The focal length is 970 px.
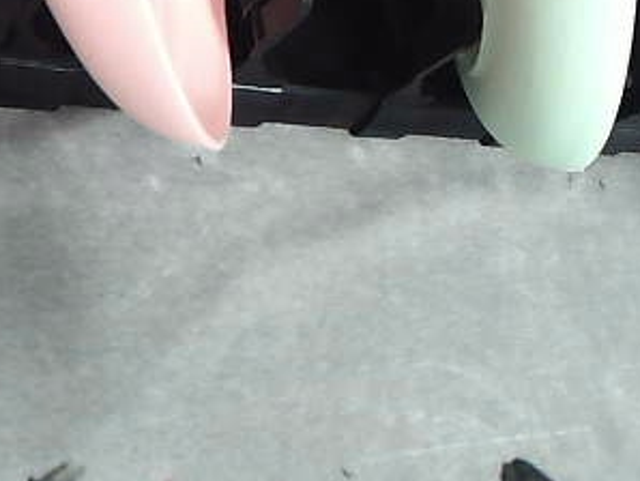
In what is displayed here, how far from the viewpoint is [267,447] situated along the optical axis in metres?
0.32

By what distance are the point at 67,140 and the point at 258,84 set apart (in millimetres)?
66

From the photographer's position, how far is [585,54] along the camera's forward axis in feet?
0.88

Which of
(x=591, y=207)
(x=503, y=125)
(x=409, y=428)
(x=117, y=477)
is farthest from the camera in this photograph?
(x=591, y=207)

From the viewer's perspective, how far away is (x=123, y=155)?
317 mm

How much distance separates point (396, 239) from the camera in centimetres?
37.6

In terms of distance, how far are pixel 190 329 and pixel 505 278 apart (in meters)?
0.15

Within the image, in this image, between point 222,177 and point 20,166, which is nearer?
point 20,166

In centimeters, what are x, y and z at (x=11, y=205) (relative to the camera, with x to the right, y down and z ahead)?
(-9.2, -1.1, 29.0)

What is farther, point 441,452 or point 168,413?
point 441,452

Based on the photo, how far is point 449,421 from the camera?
0.37 m

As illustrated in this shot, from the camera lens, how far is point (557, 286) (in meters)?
0.42

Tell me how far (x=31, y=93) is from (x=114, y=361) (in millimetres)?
85

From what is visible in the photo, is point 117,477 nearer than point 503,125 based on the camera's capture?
Yes

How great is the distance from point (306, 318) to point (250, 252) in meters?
0.03

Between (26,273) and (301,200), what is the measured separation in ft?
0.35

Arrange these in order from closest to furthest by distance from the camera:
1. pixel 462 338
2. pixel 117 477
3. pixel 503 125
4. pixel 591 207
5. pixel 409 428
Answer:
pixel 117 477 < pixel 503 125 < pixel 409 428 < pixel 462 338 < pixel 591 207

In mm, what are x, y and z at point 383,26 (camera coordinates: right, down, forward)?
(23, -79, 362)

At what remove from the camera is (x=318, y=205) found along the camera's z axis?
35.9 cm

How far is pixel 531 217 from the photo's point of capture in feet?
1.39

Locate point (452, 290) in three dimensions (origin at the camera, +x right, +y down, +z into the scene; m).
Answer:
(0.052, 0.020, 0.385)

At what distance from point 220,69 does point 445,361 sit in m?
0.17

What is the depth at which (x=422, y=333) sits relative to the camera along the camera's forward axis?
1.215 feet
